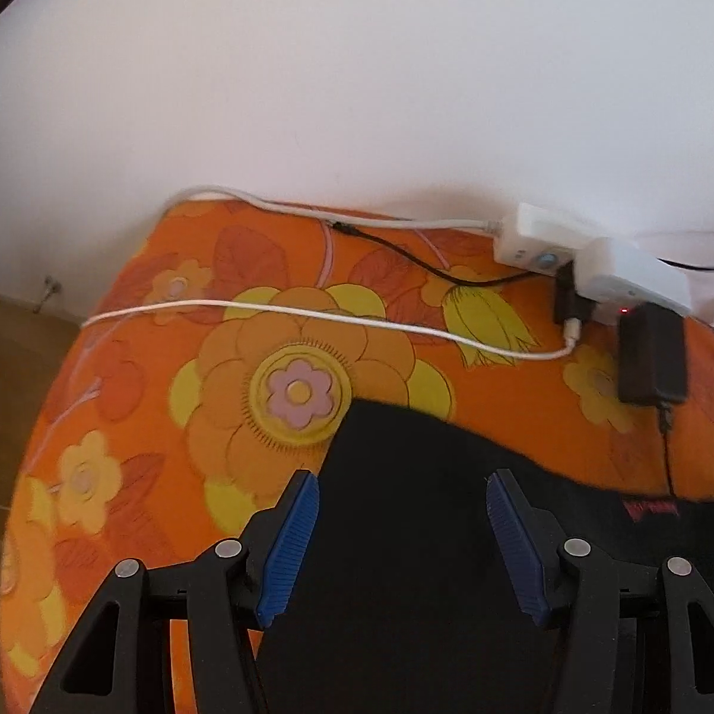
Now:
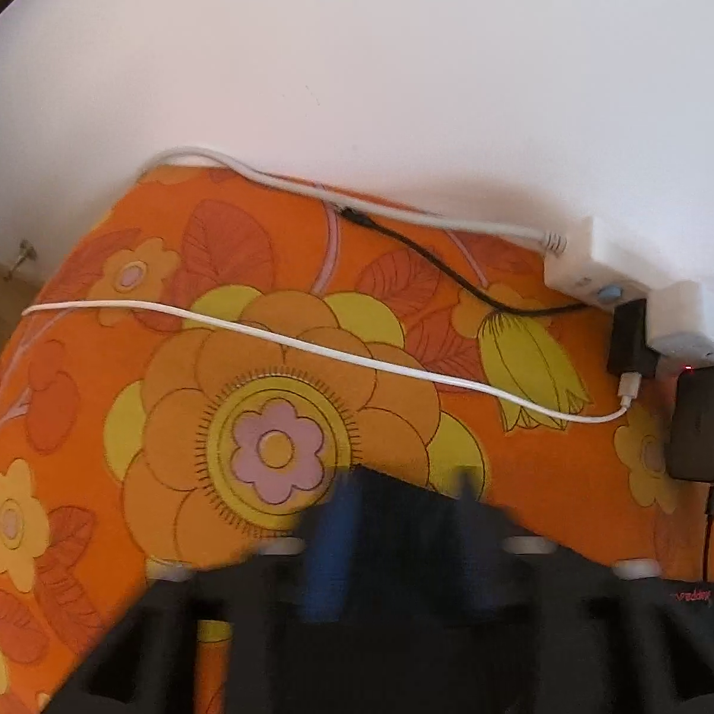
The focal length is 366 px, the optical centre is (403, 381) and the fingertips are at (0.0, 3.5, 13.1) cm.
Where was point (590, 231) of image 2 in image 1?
[517, 214]
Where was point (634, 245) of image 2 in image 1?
[557, 218]
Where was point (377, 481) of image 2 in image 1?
[370, 405]
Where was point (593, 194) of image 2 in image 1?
[526, 186]
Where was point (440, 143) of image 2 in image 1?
[401, 164]
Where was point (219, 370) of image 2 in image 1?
[254, 345]
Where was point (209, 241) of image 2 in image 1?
[235, 257]
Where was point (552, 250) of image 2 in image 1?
[494, 233]
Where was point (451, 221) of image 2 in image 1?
[418, 222]
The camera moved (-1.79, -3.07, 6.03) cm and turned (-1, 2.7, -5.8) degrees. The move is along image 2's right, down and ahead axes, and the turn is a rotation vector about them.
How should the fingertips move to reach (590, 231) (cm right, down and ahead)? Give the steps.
Same point in image 1: (517, 214)
Lens distortion: too large to triangulate
Depth by eye ~ 15.6 cm
Right of the camera ~ 9.4 cm
Down from the camera ~ -7.6 cm
From the fingertips = (right, down, depth) - fingertips = (9.4, -7.6, 15.6) - (0.0, 3.5, 13.1) = (9.4, -11.1, 2.5) cm
Between the fingers? no
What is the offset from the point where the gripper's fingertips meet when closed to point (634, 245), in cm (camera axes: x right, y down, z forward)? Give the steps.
Same point in image 1: (557, 218)
Lens distortion: too large to triangulate
Depth by eye ~ 15.7 cm
Right of the camera ~ 12.3 cm
Down from the camera ~ -7.3 cm
From the fingertips = (right, down, depth) - fingertips = (12.3, -7.3, 15.7) - (0.0, 3.5, 13.1) = (12.3, -10.8, 2.6) cm
Between the fingers? no
